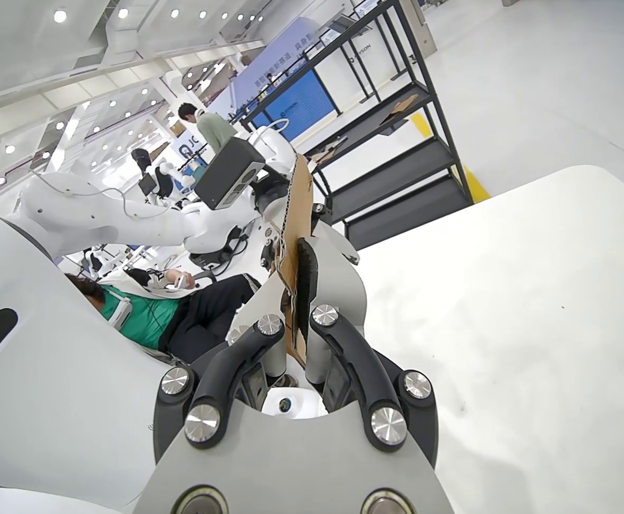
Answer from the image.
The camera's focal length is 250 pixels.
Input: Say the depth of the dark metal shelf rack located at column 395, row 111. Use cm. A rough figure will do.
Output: 109
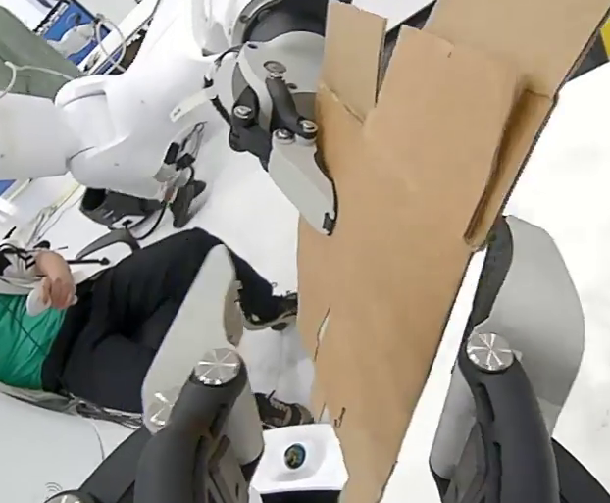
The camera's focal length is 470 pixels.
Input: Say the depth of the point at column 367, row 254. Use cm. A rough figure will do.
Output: 17
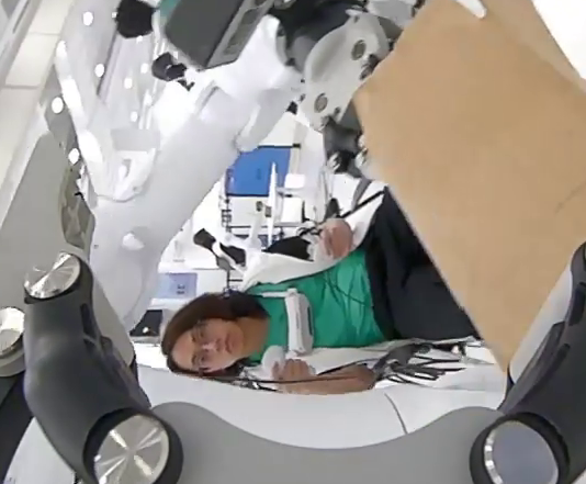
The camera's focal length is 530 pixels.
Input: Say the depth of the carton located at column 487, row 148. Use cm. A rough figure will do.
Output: 18
